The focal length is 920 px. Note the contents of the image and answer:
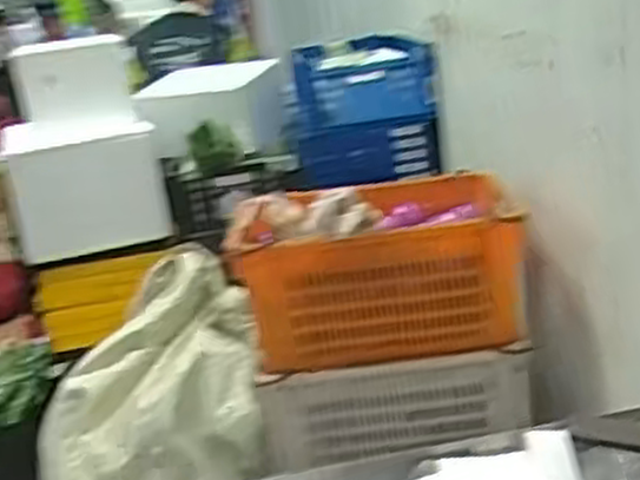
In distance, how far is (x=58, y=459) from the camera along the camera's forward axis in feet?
7.13

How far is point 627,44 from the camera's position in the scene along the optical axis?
4.985 feet

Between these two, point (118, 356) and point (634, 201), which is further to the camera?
point (118, 356)

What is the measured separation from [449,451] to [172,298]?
1.27 m

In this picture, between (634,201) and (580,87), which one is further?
(580,87)

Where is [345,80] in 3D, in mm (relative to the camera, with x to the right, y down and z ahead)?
(81, -490, 2854)

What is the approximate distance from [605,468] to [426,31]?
1.98 meters

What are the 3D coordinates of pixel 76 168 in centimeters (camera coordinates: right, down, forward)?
(-68.1, -20.1, 264.3)

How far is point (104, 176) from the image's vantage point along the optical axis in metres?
2.66

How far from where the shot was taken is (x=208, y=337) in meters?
2.15

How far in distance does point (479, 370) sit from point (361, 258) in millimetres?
379

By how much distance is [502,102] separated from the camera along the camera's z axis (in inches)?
85.69

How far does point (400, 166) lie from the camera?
2.73m

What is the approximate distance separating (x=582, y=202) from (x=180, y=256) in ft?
3.50

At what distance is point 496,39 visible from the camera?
2.18 metres

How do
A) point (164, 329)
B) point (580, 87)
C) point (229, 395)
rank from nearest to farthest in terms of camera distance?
1. point (580, 87)
2. point (229, 395)
3. point (164, 329)

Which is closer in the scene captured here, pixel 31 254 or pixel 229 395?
pixel 229 395

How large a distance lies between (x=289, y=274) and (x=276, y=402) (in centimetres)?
39.1

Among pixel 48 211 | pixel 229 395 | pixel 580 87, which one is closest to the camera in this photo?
pixel 580 87

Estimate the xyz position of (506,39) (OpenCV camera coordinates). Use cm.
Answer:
(43.0, -46.3, 211.6)

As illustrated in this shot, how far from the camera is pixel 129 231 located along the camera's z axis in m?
2.72

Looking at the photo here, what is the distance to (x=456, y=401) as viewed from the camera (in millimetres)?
1978

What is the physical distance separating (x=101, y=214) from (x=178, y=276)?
43.7cm
